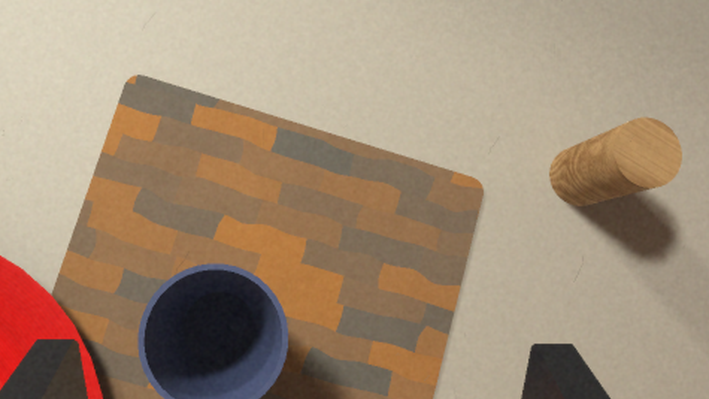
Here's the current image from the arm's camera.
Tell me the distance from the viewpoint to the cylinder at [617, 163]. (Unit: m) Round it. approximately 0.41 m
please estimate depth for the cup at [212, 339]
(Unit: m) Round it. approximately 0.43 m
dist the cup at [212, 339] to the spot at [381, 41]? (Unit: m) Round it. approximately 0.24 m
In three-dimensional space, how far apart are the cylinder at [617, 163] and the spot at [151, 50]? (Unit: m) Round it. approximately 0.31 m
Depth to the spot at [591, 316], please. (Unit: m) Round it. approximately 0.48 m
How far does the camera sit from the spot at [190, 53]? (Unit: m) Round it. approximately 0.46 m
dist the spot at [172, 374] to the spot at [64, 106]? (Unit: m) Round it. approximately 0.20 m
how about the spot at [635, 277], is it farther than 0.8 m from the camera no
